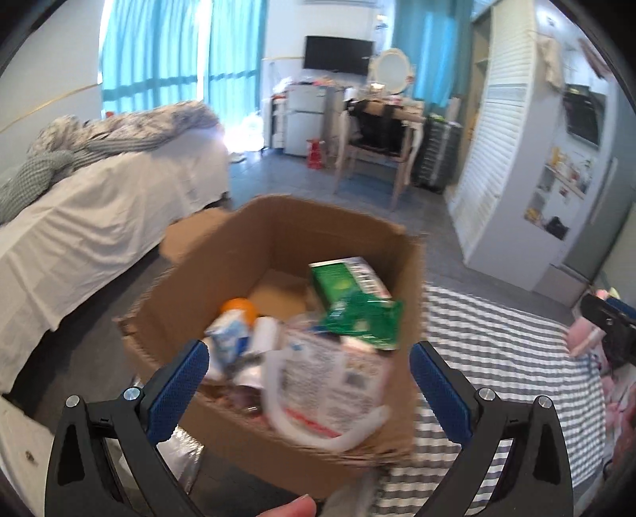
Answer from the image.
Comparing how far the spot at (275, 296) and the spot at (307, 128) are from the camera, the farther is the spot at (307, 128).
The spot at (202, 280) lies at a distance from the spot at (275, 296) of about 14.5 centimetres.
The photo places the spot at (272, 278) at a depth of 41.9 centimetres.
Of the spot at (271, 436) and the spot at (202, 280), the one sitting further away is the spot at (202, 280).
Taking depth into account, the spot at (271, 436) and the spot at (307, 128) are 254.5 centimetres apart.
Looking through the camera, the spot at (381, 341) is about 24.2 centimetres away.
